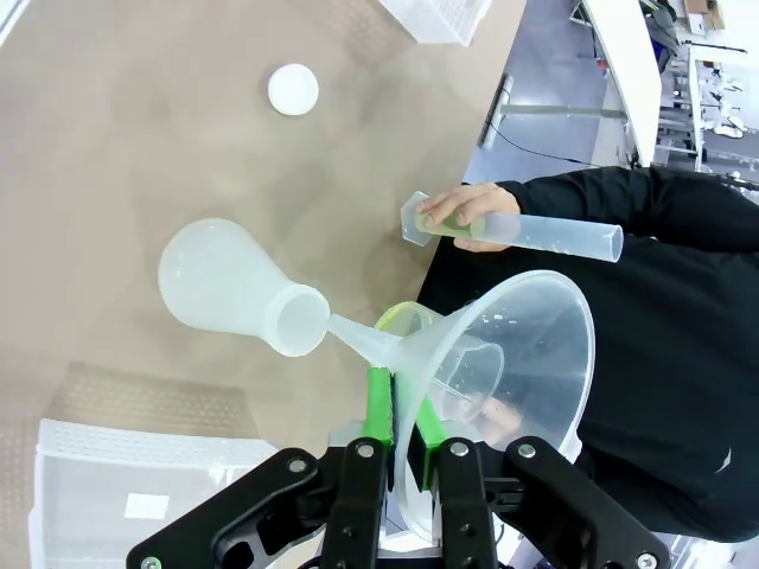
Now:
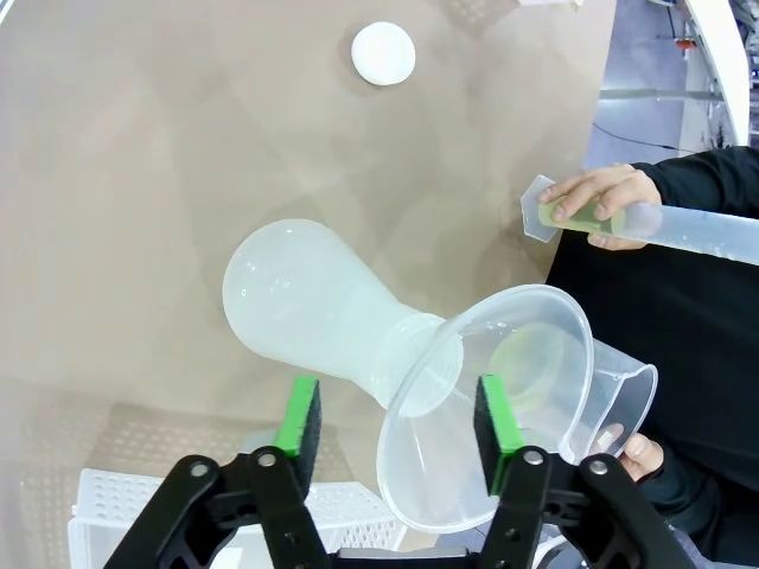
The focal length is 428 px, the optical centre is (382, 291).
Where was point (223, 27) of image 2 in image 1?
[171, 65]
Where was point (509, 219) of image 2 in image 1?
[393, 226]
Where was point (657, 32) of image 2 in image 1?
[578, 51]
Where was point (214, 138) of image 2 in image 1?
[158, 154]
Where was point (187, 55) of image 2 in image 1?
[142, 87]
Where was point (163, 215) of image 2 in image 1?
[117, 212]
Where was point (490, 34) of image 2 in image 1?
[386, 70]
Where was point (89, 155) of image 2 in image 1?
[64, 163]
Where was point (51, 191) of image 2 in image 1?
[33, 189]
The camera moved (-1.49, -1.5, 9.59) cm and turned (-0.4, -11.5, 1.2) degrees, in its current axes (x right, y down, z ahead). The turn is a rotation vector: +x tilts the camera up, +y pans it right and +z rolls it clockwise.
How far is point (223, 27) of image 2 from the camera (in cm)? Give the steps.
In image 1: (171, 65)
Lens distortion: too large to triangulate
Estimated depth ≈ 24.4 cm
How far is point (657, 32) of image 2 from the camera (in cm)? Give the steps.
In image 1: (578, 51)
Lens distortion: too large to triangulate
Estimated depth ≈ 210.4 cm
